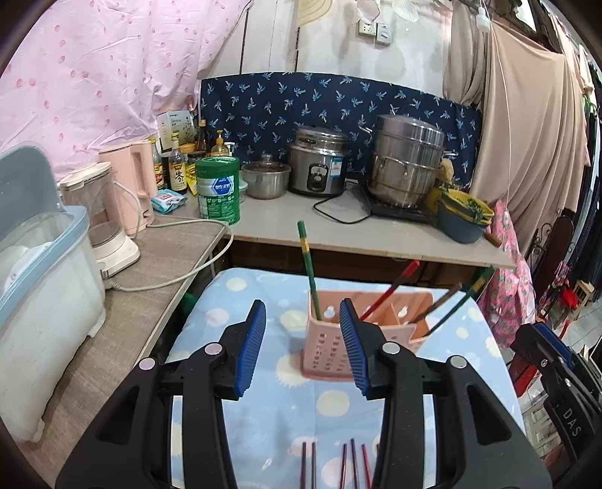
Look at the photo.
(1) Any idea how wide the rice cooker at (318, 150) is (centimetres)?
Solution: 22.2 cm.
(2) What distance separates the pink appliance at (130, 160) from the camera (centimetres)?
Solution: 43.6 cm.
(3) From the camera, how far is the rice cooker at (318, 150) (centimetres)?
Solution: 79.4 cm.
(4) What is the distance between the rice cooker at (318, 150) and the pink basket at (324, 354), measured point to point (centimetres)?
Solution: 70.3 cm.
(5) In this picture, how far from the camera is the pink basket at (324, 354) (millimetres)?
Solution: 293 mm.
